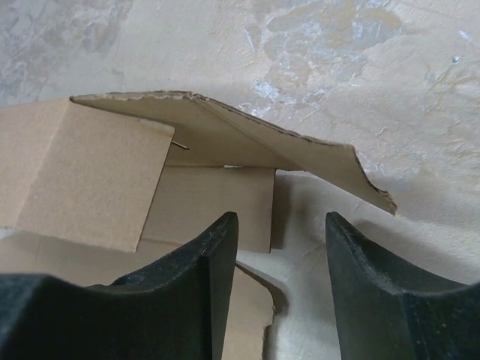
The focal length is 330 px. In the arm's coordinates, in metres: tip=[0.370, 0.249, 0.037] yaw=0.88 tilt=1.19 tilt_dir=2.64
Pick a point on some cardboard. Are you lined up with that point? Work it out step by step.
Cardboard: at (29, 253)
Spot straight below the gripper: (302, 225)
Offset right in the image ~ -0.242 m
Offset up in the image ~ -0.010 m
Image right, in the arm's axes = (cos(yaw), sin(yaw)) = (cos(0.88), sin(0.88)) = (0.637, 0.771)
Image up, in the arm's axes = (-sin(yaw), cos(yaw)) = (-0.771, 0.637)
Move = offset right * image right + offset up * image up = -0.242 * (0.637, 0.771) + (-0.010) * (-0.771, 0.637) = (-0.146, -0.193) m
Target = tip + move = (0.370, 0.249) + (-0.146, -0.193) = (0.224, 0.056) m
Length of the move = sqrt((-0.146)**2 + (-0.193)**2) = 0.242 m
Lined up (within 0.02 m)? 0.242 >= 0.02, so no
